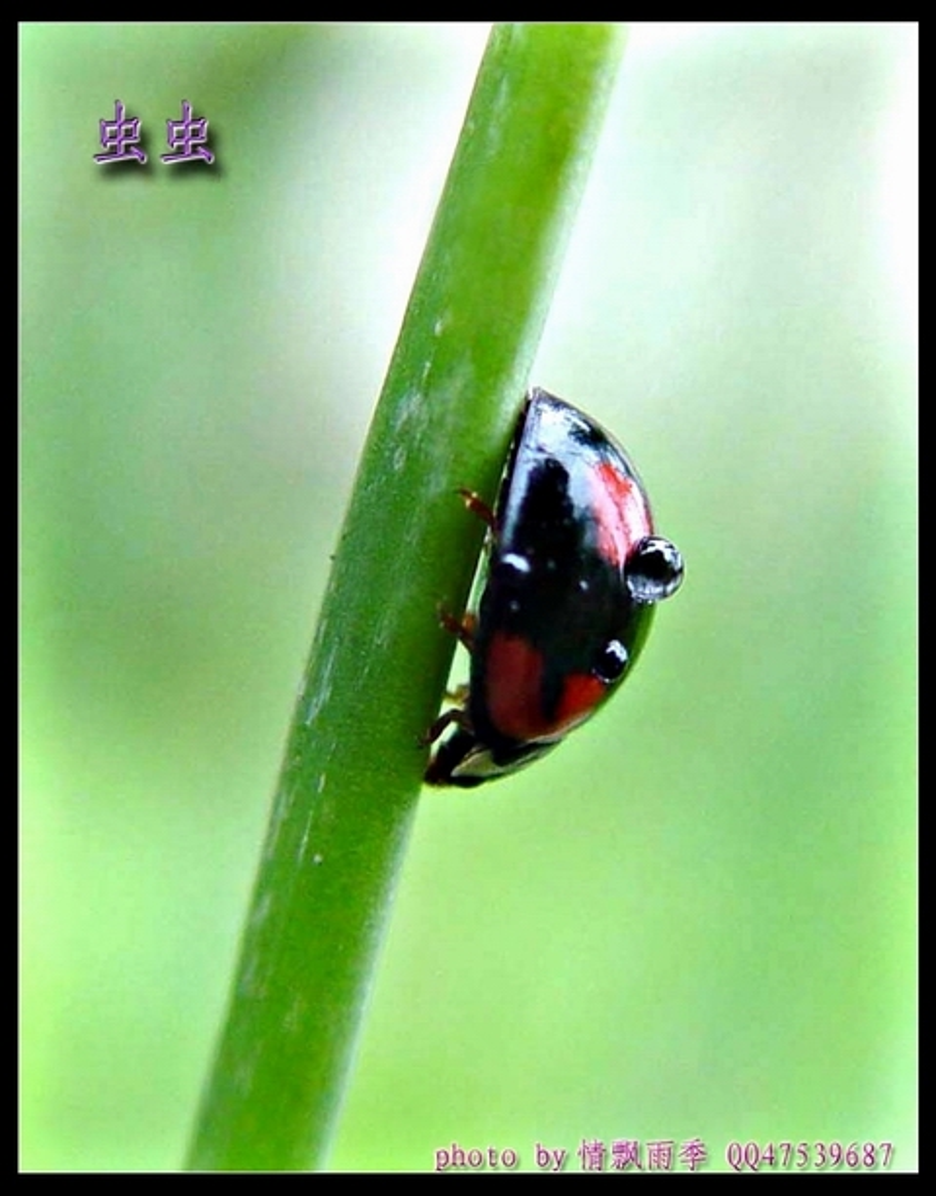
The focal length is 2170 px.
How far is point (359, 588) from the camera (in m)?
0.03
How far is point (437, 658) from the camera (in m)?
0.03
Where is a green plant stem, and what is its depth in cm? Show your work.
Location: (400, 601)
Edge pixels: (244, 1163), (548, 24)
Size in pixels = √((548 − 244)² + (1163 − 24)²) = 1179 px
Physical size ≈ 1.8 cm
Depth = focal length × physical size ÷ size in pixels = 2170 × 1.8 ÷ 1179 = 3.3 cm
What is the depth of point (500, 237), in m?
0.03
